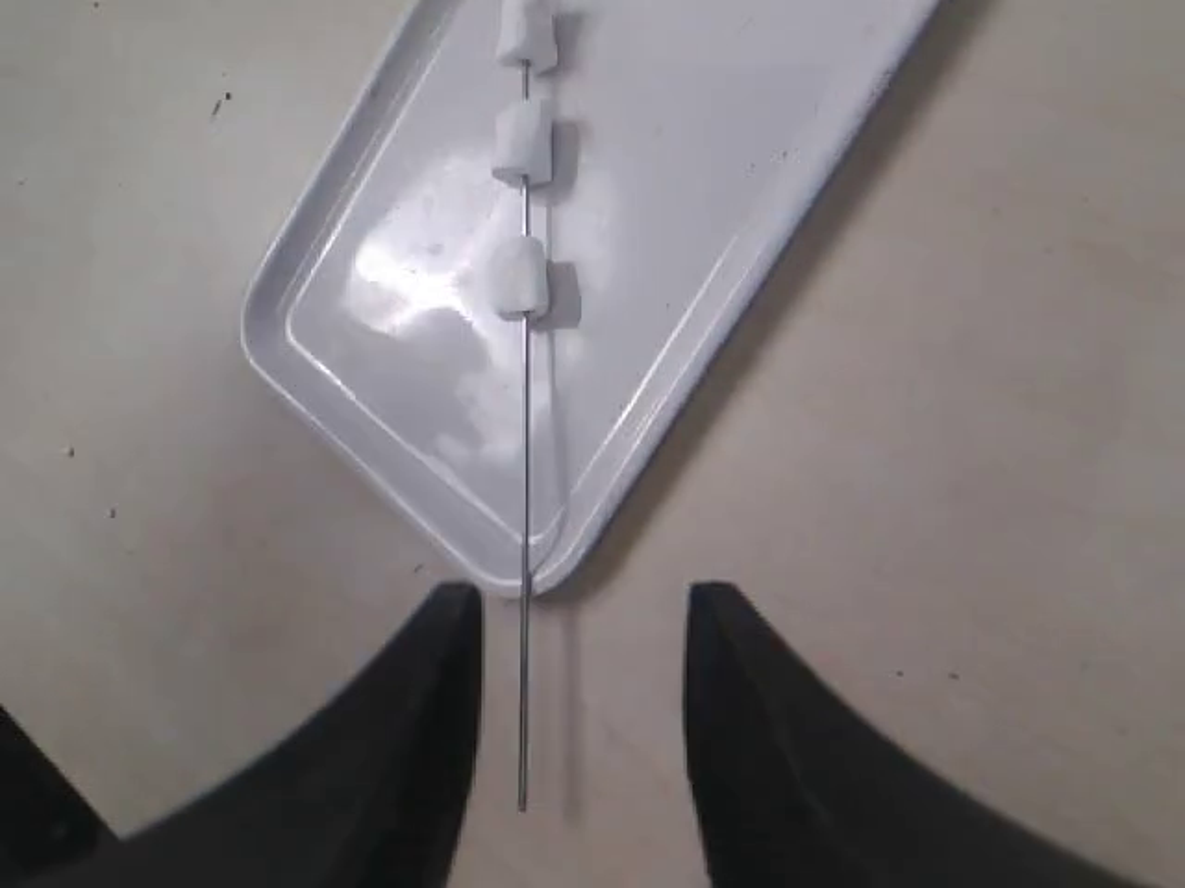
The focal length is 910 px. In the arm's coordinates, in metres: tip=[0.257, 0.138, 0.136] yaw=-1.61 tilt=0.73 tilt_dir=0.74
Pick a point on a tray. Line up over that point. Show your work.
Tray: pixel (710, 115)
Going straight down, the gripper lands at: (875, 594)
Offset right in the image: about -0.051 m
Offset up in the image: about 0.152 m
Image right, in the arm's axes = (cos(yaw), sin(yaw)) = (cos(-1.61), sin(-1.61)) = (-0.039, -0.999)
Image up, in the arm's axes = (-sin(yaw), cos(yaw)) = (0.999, -0.039)
Move = offset right * image right + offset up * image up = -0.051 * (-0.039, -0.999) + 0.152 * (0.999, -0.039) = (0.154, 0.045) m
New position = tip + move = (0.257, 0.138) + (0.154, 0.045) = (0.411, 0.183) m
Length of the move = sqrt(0.154^2 + 0.045^2) = 0.160 m
Already lined up (within 0.02 m)? 0.160 >= 0.02, so no
